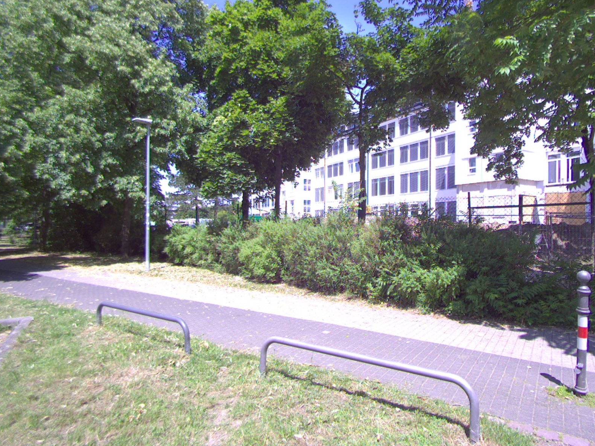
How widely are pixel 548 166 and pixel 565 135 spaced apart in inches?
1470

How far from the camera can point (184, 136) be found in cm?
1300

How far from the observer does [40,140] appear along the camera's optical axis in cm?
1262

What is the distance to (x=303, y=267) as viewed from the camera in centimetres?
879

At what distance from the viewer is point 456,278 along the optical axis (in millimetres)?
6230

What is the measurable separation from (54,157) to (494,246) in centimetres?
1334

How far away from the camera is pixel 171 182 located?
67512 mm

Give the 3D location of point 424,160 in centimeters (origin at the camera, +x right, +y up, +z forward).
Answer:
(1708, 800, 4883)

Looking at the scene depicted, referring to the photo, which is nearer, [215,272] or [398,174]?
[215,272]

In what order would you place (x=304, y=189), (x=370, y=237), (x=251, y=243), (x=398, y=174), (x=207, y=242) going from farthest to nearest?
(x=304, y=189), (x=398, y=174), (x=207, y=242), (x=251, y=243), (x=370, y=237)

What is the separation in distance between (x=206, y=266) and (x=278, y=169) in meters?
5.56

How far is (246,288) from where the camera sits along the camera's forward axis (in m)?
8.77

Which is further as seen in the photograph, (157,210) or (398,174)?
(398,174)

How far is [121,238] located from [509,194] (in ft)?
111

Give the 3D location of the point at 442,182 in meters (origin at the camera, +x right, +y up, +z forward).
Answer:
(18.45, 4.94, 46.35)

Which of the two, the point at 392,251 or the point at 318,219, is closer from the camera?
the point at 392,251

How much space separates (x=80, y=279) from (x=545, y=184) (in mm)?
39715

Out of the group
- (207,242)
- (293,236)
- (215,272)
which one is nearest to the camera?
(293,236)

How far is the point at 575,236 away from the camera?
17214mm

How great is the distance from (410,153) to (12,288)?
1930 inches

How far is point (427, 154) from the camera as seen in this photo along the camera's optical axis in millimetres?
48264

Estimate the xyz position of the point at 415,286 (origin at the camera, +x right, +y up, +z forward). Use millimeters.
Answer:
(2210, -1142, 6809)

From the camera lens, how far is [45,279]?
1023 centimetres
